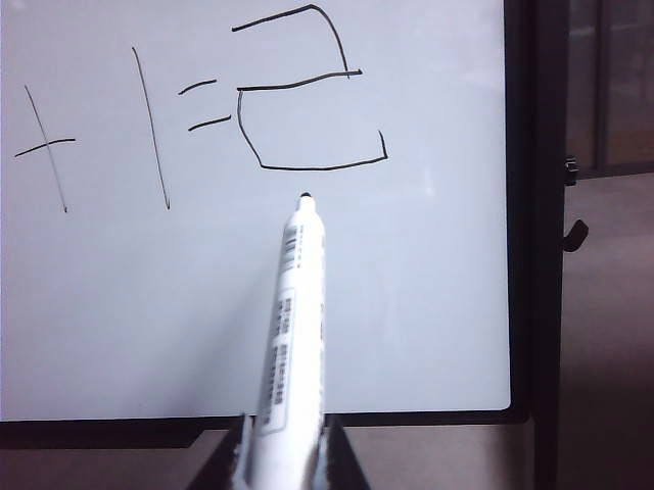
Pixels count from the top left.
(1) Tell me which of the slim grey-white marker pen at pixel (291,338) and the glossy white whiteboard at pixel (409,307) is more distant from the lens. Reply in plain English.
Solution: The glossy white whiteboard, it's more distant.
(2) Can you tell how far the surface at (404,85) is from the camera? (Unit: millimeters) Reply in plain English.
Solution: Roughly 336 millimetres from the viewpoint.
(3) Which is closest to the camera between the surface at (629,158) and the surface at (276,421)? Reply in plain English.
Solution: Should be the surface at (276,421).
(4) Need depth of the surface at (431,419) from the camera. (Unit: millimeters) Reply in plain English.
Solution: It's roughly 455 millimetres from the lens.
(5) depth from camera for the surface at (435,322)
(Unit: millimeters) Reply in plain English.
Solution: About 413 millimetres.
